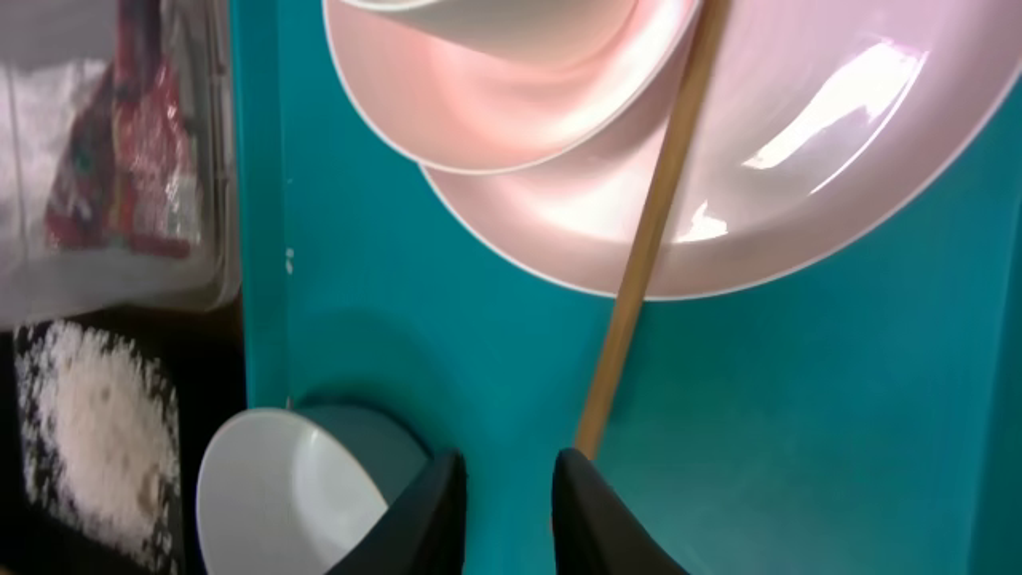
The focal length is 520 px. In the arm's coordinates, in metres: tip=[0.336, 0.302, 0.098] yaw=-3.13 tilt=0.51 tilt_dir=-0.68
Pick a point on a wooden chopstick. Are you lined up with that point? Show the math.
Wooden chopstick: at (649, 254)
Spot straight below the gripper: (602, 372)
Error right in the picture: about 0.012 m
Error up in the picture: about 0.037 m
Picture right, in the arm's axes = (cos(yaw), sin(yaw)) = (cos(-3.13), sin(-3.13)) = (-1.000, -0.012)
Picture up, in the arm's axes = (-sin(yaw), cos(yaw)) = (0.012, -1.000)
Move = error right * picture right + error up * picture up = 0.012 * (-1.000, -0.012) + 0.037 * (0.012, -1.000) = (-0.012, -0.037) m
New position = tip + move = (0.336, 0.302) + (-0.012, -0.037) = (0.324, 0.265) m
Length of the move = sqrt((-0.012)^2 + (-0.037)^2) = 0.039 m
Lined up (within 0.02 m)? 0.039 >= 0.02, so no
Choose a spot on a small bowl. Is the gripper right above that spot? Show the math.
Small bowl: at (304, 489)
Spot straight below the gripper: (602, 372)
Error right in the picture: about -0.157 m
Error up in the picture: about -0.087 m
Picture right, in the arm's axes = (cos(yaw), sin(yaw)) = (cos(-3.13), sin(-3.13)) = (-1.000, -0.012)
Picture up, in the arm's axes = (-sin(yaw), cos(yaw)) = (0.012, -1.000)
Move = error right * picture right + error up * picture up = -0.157 * (-1.000, -0.012) + (-0.087) * (0.012, -1.000) = (0.156, 0.089) m
New position = tip + move = (0.336, 0.302) + (0.156, 0.089) = (0.492, 0.391) m
Length of the move = sqrt(0.156^2 + 0.089^2) = 0.180 m
Lined up (within 0.02 m)? 0.180 >= 0.02, so no
